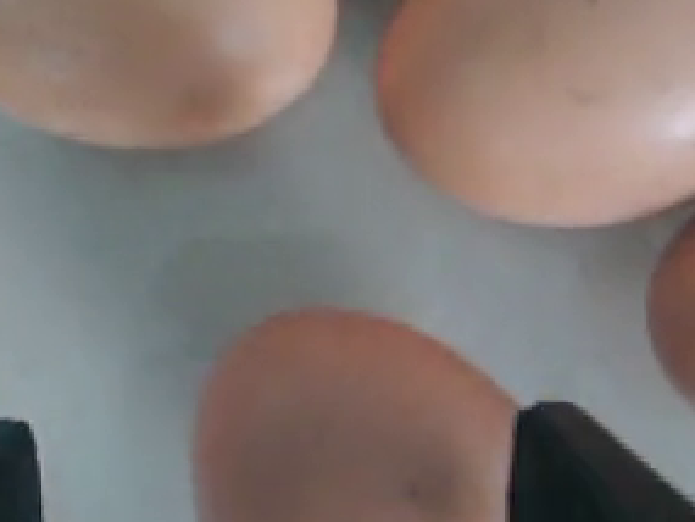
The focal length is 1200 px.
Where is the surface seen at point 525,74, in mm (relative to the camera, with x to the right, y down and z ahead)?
(22, -23, 147)

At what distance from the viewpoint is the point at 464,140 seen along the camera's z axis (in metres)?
0.151

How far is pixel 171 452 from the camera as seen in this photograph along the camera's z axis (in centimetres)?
18.3

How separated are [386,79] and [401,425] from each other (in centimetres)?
4.5

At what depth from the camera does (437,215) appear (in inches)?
7.30

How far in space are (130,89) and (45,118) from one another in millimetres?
13

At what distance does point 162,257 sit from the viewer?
18.4 centimetres

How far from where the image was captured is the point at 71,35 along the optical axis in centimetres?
14.3

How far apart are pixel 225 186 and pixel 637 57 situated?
6.8cm

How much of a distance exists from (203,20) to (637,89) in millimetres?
52

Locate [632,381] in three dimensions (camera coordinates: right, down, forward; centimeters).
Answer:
(4.3, 1.8, 18.7)

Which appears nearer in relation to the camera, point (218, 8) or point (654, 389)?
point (218, 8)

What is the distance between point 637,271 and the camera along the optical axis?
7.36 inches

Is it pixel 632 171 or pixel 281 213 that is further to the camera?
pixel 281 213

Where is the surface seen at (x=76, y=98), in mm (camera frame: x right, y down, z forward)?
(-33, -20, 145)

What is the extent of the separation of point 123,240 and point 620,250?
76 mm

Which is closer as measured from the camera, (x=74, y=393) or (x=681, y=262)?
(x=681, y=262)

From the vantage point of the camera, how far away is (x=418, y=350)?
0.492ft

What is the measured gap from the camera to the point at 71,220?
0.183m

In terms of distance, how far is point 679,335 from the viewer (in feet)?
0.518
